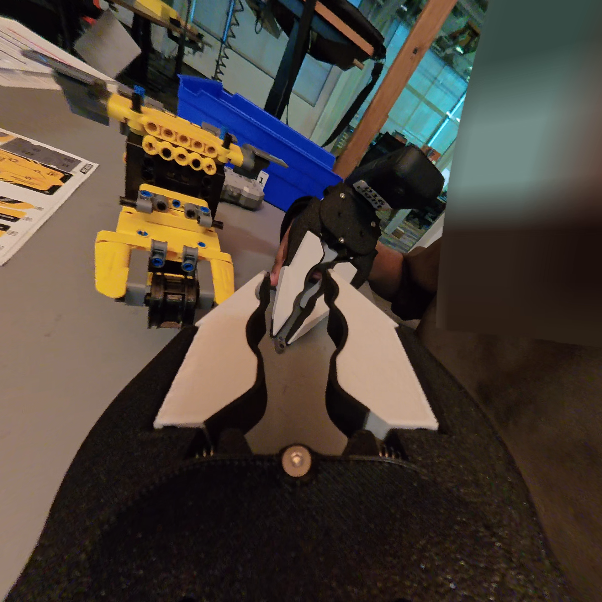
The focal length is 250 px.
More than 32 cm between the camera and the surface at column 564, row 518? No
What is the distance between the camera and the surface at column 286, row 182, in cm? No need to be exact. Looks like 44 cm.
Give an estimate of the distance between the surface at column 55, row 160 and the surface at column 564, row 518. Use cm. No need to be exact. It's about 52 cm.
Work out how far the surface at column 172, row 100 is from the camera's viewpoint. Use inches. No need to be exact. It's about 127 in away.
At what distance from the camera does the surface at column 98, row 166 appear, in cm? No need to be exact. I'd say 29 cm.
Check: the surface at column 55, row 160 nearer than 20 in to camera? Yes
